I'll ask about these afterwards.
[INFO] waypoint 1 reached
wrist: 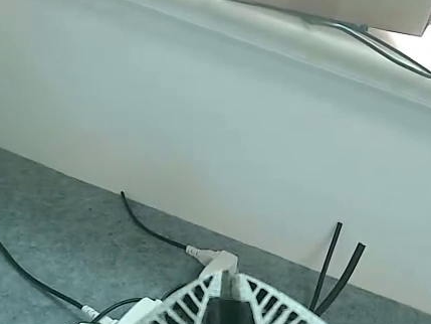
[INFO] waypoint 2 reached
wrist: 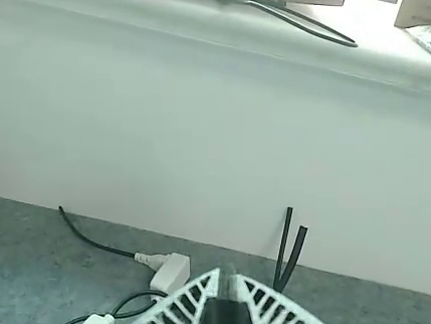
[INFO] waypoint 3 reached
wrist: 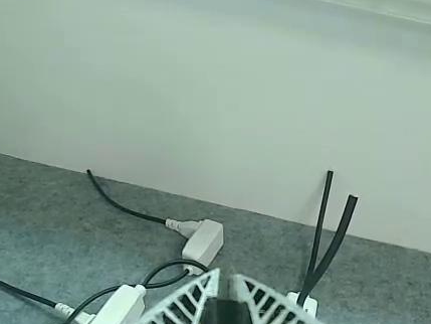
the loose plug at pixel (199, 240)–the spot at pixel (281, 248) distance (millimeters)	88
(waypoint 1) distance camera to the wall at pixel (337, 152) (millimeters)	440
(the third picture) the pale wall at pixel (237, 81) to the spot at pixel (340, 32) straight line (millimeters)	98
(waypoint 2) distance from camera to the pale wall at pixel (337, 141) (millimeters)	419
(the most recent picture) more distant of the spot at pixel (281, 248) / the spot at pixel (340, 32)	spot at pixel (281, 248)
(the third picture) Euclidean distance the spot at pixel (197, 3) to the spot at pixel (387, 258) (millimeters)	304
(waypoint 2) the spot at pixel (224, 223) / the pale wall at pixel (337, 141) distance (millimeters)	162
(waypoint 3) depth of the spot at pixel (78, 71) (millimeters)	449
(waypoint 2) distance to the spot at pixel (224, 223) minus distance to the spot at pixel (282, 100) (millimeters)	95
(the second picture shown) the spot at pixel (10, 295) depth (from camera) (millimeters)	445
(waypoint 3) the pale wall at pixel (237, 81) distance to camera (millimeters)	404
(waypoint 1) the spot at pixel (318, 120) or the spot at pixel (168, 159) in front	spot at pixel (318, 120)
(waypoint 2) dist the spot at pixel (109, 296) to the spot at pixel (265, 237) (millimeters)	172
